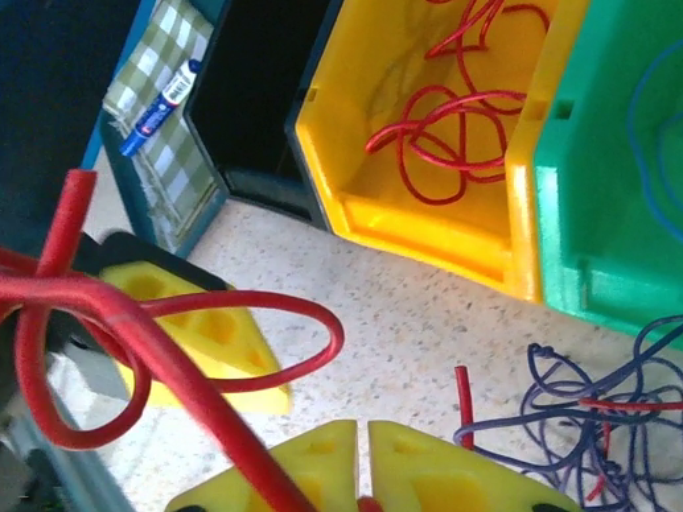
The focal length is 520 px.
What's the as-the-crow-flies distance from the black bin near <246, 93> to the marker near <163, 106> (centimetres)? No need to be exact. 18 centimetres
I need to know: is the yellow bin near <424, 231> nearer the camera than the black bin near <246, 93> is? yes
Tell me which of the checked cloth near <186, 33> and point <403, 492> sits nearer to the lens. point <403, 492>
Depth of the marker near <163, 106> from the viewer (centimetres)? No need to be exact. 49 centimetres
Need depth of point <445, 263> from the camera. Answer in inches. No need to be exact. 9 inches
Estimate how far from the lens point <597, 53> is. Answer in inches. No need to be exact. 6 inches
